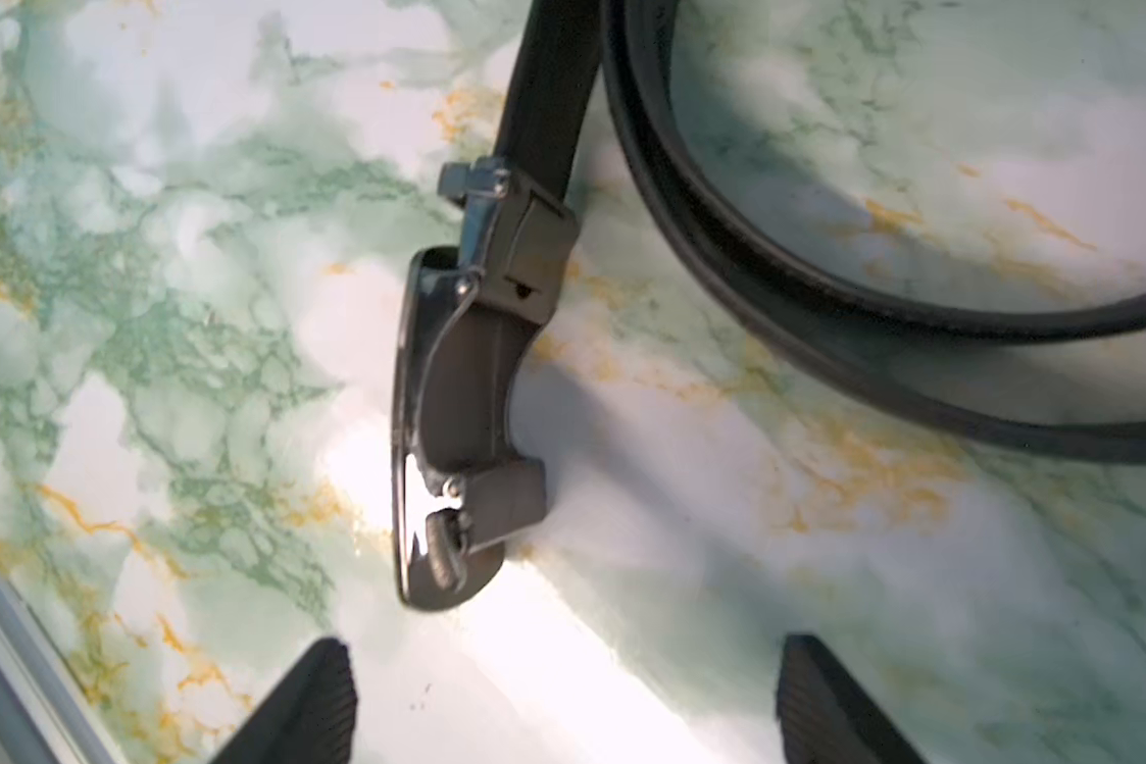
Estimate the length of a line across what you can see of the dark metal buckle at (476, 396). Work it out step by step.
Physical size ≈ 8.7 cm
Opposite edges: (455, 604), (501, 159)
Size in pixels = √((501 - 455)² + (604 - 159)²) = 447 px
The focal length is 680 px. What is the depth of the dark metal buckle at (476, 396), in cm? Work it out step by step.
Depth = focal length · physical size / size in pixels = 680 · 8.7 / 447 = 13.2 cm
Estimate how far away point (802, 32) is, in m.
0.161
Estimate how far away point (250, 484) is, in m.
0.188
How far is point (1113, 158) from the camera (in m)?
0.138
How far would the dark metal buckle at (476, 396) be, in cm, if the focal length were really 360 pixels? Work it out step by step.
Depth = focal length · physical size / size in pixels = 360 · 8.7 / 447 = 7.0 cm
